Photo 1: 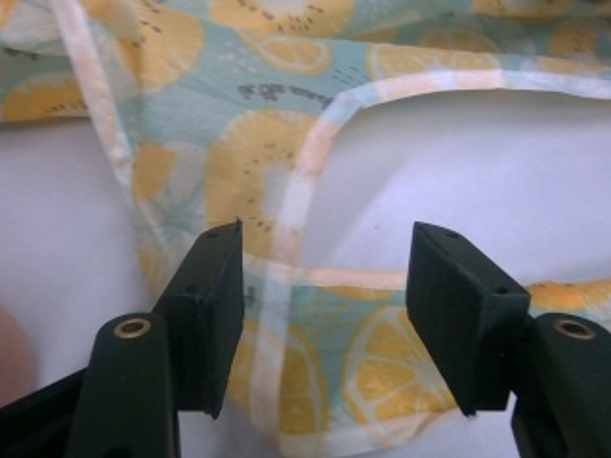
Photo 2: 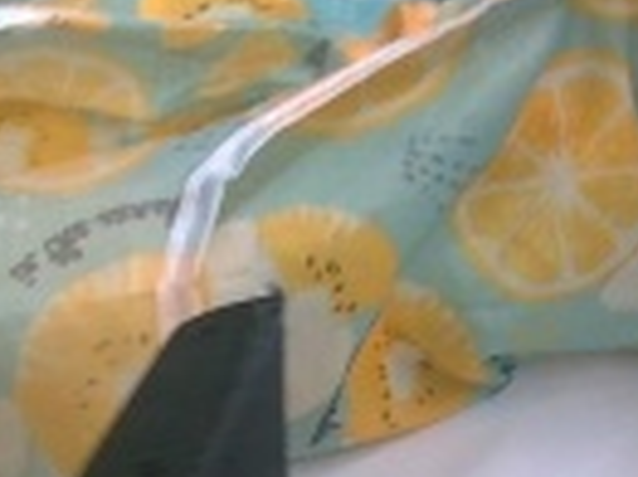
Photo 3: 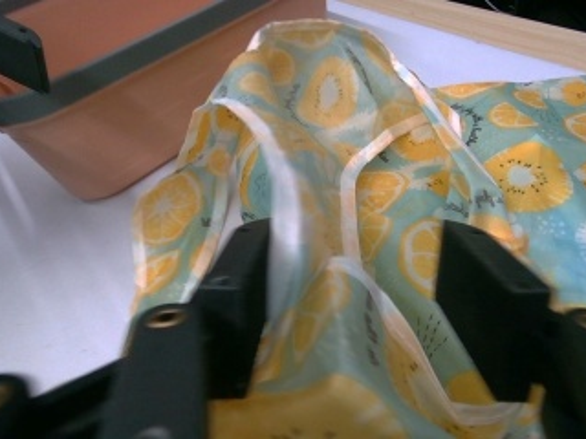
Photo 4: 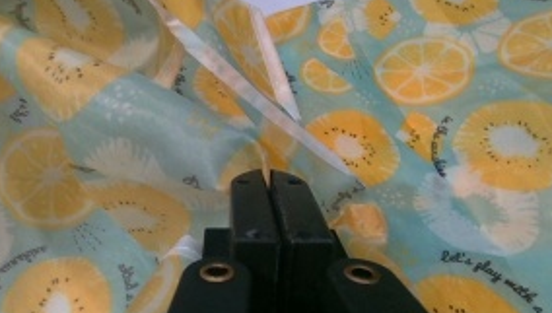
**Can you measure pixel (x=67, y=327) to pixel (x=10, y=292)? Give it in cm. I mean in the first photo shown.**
2.3

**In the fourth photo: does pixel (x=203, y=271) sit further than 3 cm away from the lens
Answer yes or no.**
Yes

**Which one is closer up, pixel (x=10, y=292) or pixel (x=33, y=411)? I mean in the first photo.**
pixel (x=33, y=411)

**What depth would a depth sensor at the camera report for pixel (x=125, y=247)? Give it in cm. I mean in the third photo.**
26.3

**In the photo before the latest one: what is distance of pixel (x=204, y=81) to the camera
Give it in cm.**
28.3

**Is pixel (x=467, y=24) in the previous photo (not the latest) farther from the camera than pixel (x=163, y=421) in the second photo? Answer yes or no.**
Yes

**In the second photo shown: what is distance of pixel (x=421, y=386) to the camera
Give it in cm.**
24.3

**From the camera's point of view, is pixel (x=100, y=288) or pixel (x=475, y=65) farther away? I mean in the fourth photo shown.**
pixel (x=475, y=65)

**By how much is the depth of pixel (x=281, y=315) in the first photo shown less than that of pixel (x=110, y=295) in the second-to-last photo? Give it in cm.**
13.4

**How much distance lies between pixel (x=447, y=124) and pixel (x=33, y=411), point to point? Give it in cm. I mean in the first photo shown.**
16.6

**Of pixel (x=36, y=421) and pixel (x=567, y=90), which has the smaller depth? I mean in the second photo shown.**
pixel (x=36, y=421)

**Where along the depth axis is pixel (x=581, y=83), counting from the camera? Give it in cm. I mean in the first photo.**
17.8

